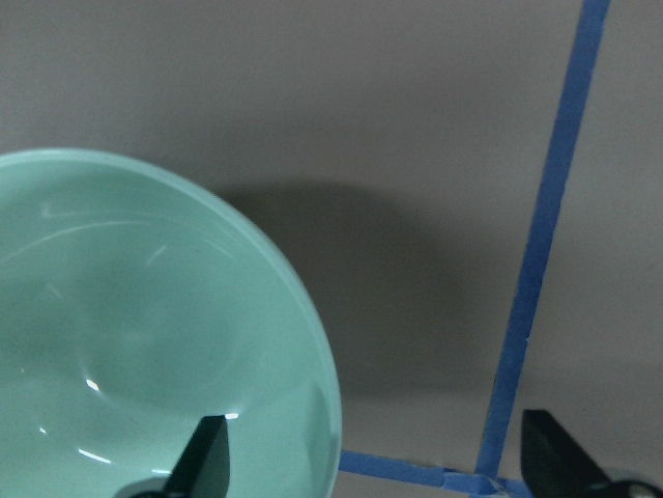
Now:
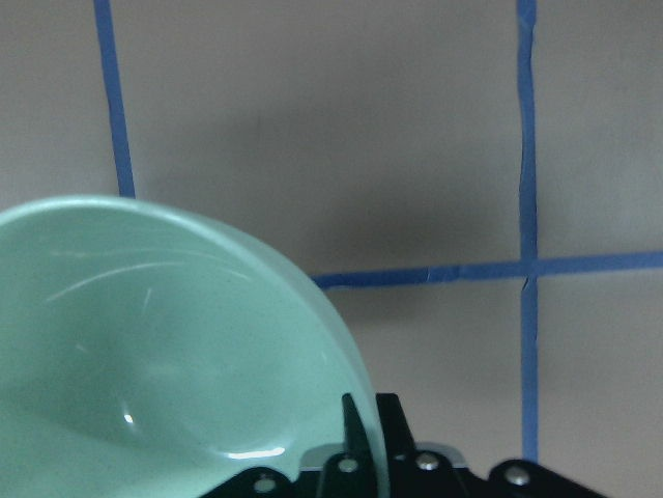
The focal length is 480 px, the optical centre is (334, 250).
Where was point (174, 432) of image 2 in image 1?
out of view
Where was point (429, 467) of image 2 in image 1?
on the gripper
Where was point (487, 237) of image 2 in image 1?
out of view
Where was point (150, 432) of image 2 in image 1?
out of view
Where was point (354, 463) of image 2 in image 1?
on the gripper
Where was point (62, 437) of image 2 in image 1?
out of view
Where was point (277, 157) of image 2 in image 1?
out of view
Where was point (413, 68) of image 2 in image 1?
out of view
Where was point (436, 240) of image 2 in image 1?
out of view
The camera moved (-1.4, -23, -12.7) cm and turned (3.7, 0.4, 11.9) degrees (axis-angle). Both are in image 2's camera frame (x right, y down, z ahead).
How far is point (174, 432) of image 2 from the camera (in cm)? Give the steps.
In image 1: out of view, so can't triangulate
Depth by eye ≈ 18.2 cm
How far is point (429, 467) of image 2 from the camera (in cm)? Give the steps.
In image 1: it moves with the camera, so can't triangulate
Depth by eye ≈ 11.2 cm
